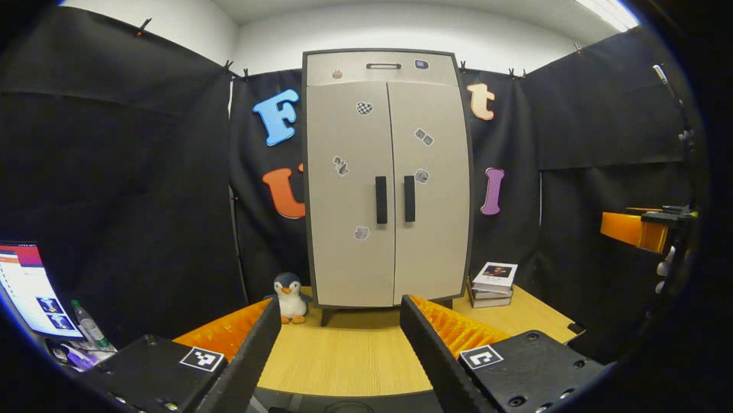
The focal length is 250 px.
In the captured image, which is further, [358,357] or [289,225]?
[289,225]

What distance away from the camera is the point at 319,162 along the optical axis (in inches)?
26.48

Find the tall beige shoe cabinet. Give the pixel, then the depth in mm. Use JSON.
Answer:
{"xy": [386, 184], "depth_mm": 690}

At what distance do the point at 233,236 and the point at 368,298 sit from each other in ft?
2.888

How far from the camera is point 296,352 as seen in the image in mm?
650

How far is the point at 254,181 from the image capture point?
1.212 meters

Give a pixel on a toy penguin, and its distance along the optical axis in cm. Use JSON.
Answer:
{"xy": [289, 296], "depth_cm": 87.0}

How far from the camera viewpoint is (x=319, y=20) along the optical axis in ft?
4.389

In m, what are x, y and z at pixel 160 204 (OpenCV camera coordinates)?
(-0.814, 0.009, 0.717)

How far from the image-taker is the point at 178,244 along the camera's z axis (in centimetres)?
80.5

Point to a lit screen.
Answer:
(24, 285)

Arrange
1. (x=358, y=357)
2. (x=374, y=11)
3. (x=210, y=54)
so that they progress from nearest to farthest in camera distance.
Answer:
(x=358, y=357), (x=210, y=54), (x=374, y=11)

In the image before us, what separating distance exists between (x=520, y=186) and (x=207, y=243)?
1724mm

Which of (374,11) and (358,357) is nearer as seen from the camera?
(358,357)

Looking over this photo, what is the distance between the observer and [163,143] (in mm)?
700

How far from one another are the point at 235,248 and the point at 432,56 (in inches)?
55.17

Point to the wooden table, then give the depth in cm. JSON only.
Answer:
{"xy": [349, 362], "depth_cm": 60.9}

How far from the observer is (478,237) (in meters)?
1.294

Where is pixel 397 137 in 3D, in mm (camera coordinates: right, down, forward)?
(92, -228, 681)

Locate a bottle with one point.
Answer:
(88, 324)

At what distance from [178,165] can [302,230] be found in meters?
0.741

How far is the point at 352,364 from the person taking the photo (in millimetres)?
602
